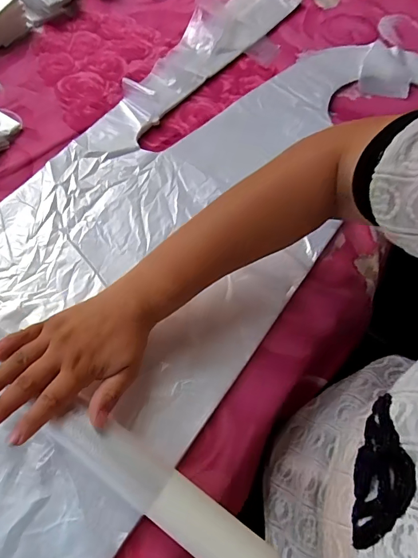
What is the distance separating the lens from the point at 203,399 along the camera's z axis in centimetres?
35.7

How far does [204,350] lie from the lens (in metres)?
0.378

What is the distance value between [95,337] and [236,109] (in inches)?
14.67

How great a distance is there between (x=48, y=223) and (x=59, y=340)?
163 mm

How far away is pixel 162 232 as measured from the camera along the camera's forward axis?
42.9cm

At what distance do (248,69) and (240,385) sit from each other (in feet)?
1.473

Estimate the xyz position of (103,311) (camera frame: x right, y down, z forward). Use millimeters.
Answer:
(-93, 29, 311)

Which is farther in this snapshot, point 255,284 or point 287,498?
point 255,284

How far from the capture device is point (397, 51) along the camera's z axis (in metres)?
0.660

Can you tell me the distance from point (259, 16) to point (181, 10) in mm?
118

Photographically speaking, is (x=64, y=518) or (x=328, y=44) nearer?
(x=64, y=518)

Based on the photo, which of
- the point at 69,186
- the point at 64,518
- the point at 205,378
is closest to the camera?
the point at 64,518

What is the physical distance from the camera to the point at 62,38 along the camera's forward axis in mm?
552

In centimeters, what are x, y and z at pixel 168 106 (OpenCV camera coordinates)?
(-6.6, -22.1, 52.3)

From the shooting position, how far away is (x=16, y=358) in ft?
0.895

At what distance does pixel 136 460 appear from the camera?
0.288 m

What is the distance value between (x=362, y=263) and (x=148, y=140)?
285 mm

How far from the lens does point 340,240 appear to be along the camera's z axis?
48.0 centimetres

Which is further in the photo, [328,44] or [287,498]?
[328,44]

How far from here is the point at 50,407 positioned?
10.33 inches

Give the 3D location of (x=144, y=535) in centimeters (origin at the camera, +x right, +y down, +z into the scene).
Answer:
(-5.6, 20.7, 29.8)

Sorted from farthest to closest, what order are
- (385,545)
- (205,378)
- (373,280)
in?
(373,280) → (205,378) → (385,545)
